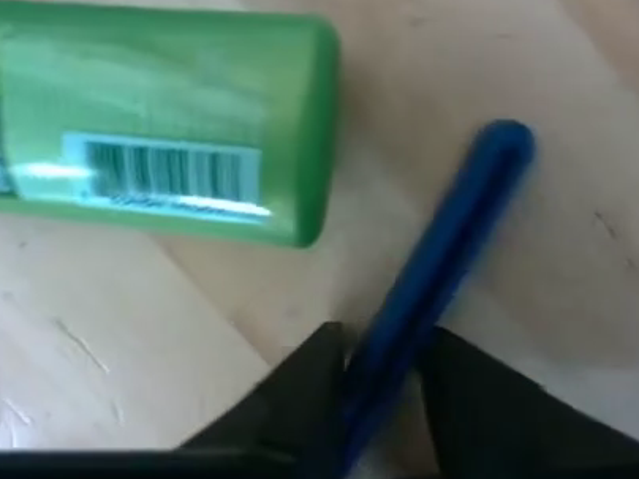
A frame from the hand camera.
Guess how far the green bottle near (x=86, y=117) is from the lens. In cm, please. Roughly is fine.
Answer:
8 centimetres.
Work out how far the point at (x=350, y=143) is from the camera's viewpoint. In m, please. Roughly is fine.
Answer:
0.10 metres.
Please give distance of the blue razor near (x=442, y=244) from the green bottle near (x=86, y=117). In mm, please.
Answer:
64 millimetres.
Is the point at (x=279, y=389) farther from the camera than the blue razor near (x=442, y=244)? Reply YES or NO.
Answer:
NO.
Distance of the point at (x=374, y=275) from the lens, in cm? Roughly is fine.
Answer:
11 centimetres.
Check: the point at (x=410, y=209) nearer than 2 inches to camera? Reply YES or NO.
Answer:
NO.
